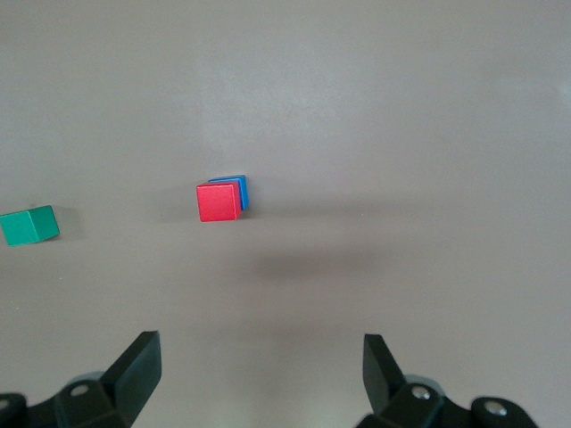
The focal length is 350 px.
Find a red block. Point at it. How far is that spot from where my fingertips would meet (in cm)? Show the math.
Where the fingertips would meet: at (265, 341), depth ≈ 16.4 cm
Red block: at (219, 198), depth ≈ 45.1 cm
Forward = object depth - fingertip depth = 45.1 - 16.4 = 28.7 cm
Right of the fingertips ≈ -7.9 cm
Down from the fingertips ≈ -8.2 cm
Total distance = √(forward² + right² + down²) = √(28.7² + (-7.9)² + (-8.2)²) = 30.9 cm
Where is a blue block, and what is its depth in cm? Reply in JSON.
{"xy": [241, 178], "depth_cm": 51.6}
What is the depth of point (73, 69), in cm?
51.6
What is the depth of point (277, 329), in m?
0.59
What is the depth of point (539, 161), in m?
0.54
